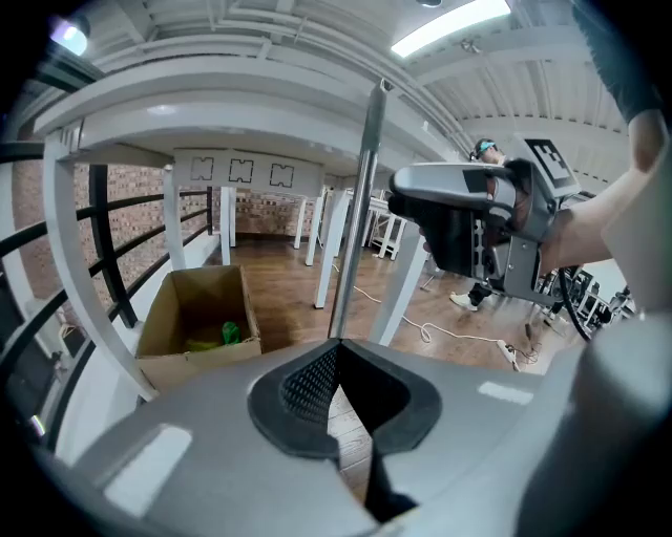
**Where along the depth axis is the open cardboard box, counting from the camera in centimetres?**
55.0

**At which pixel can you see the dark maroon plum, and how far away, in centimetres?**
not found

